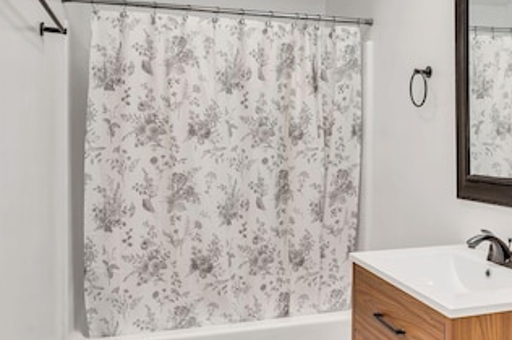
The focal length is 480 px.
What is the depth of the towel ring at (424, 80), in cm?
215.2
